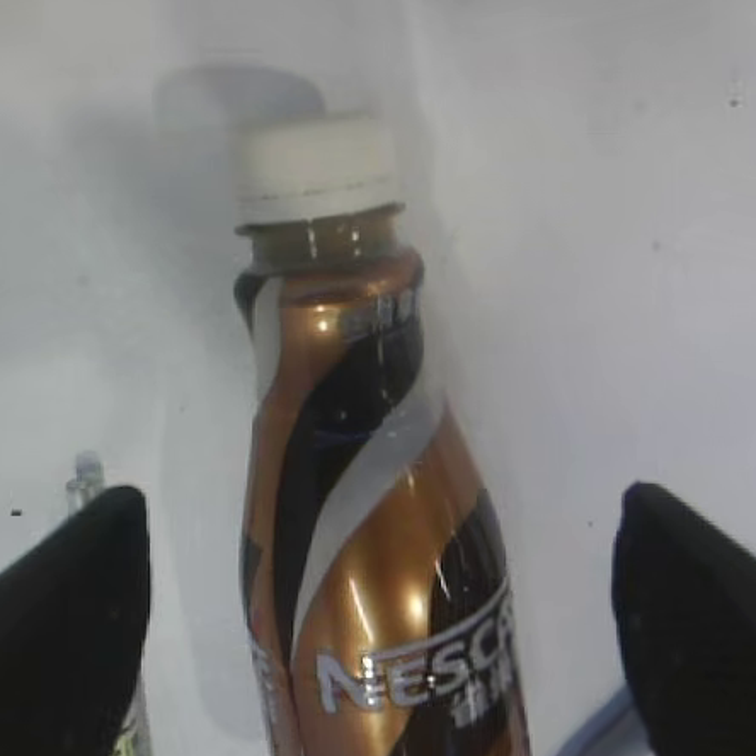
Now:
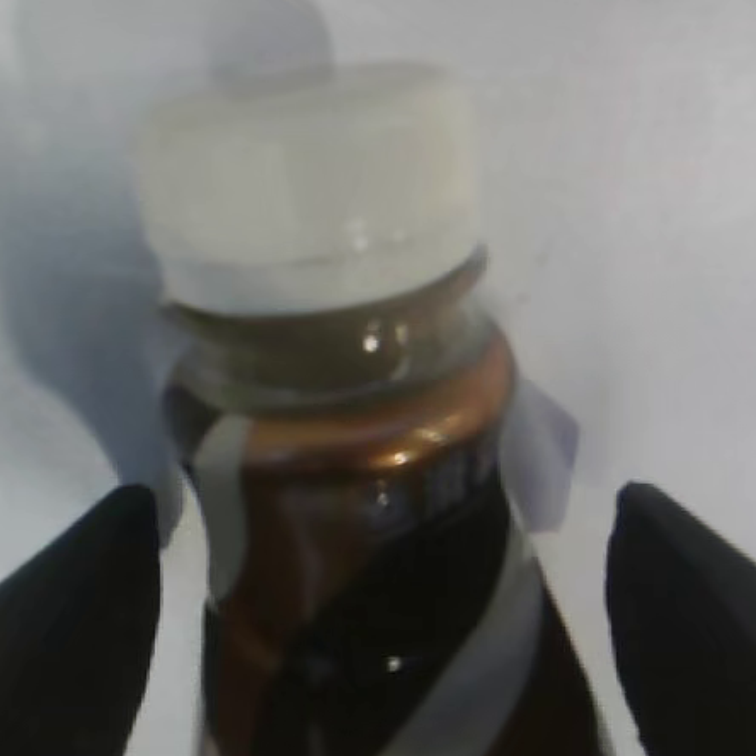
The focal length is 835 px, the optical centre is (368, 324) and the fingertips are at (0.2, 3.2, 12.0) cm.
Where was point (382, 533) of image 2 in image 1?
[350, 337]
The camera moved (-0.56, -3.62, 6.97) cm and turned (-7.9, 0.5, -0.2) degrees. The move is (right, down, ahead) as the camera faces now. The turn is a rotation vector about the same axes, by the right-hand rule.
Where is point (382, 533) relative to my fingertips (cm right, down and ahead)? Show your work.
Match in image 1: (350, 337)
Lens distortion: small
Corrected for the turn = (350, 337) rotated by (7.9, -0.5, 0.2) degrees = (343, 221)
Shift in y = 221 - 533 = -312 px
Pixels from centre = 221 - 324 = -103 px
Depth = (focal length · move down - pixels from centre · move ahead) / shift = (835 · (-3.62) - (-103) · 6.97) / (-312) = (-3022.7 - (-717.91)) / (-312) = -2304.79 / (-312) = 7.4 cm
Right of the camera = (x - centre x) · depth / focal length = (382 - 368) · 7.4 / 835 = 0.1 cm
Down from the camera = (y - centre y) · depth / focal length = (533 - 324) · 7.4 / 835 = 1.9 cm
Offset = (right, down, depth) - fingertips = (0.1, 1.9, 7.4) - (0.2, 3.2, 12.0) = (-0.1, -1.3, -4.6) cm
Is that point where the fingertips would close? no
